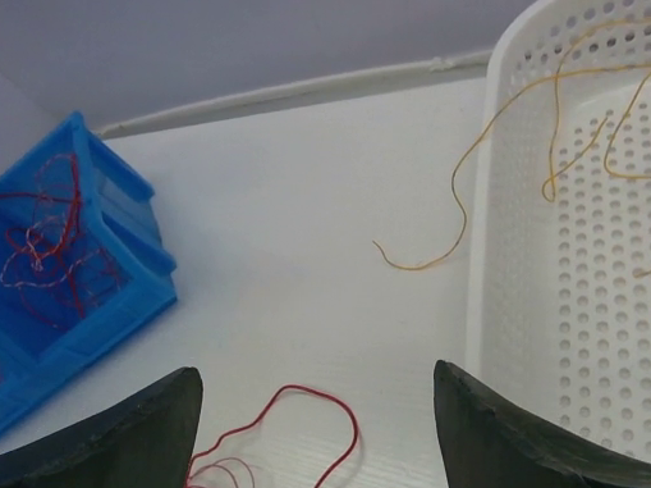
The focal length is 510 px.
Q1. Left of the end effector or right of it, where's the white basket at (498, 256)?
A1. right

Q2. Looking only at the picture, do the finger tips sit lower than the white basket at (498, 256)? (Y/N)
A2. Y

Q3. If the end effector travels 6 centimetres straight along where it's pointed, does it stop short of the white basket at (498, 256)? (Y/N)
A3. Y

